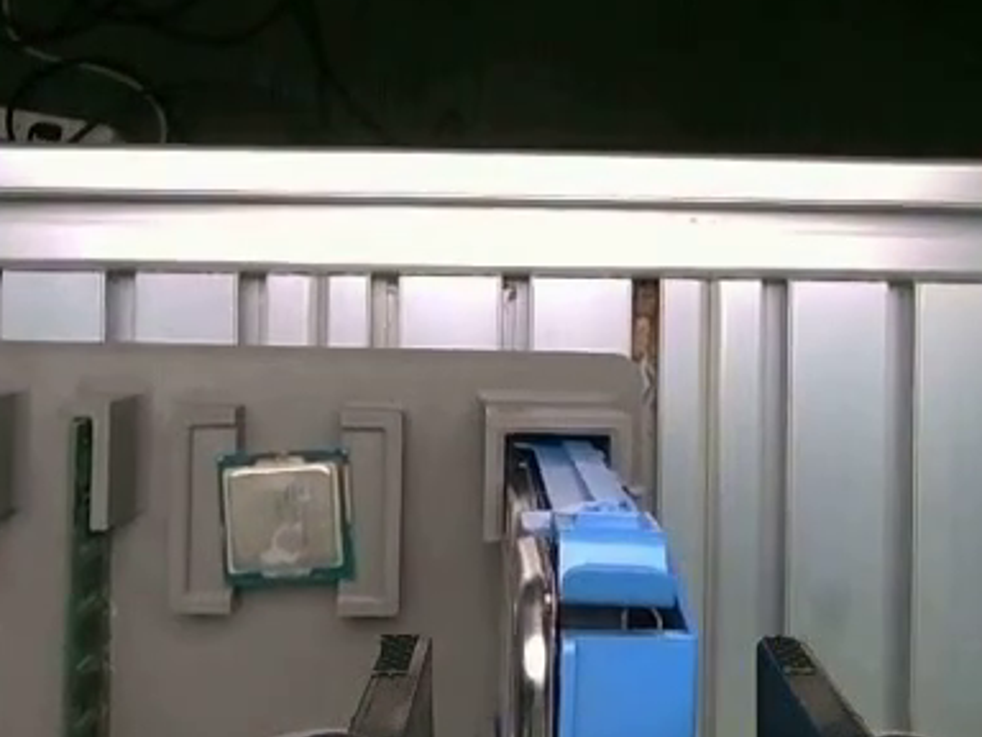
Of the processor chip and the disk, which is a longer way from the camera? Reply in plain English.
The processor chip is deeper.
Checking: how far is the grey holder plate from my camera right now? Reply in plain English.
12 inches.
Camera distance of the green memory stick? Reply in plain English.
Roughly 11 inches.
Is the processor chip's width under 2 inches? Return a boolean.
true
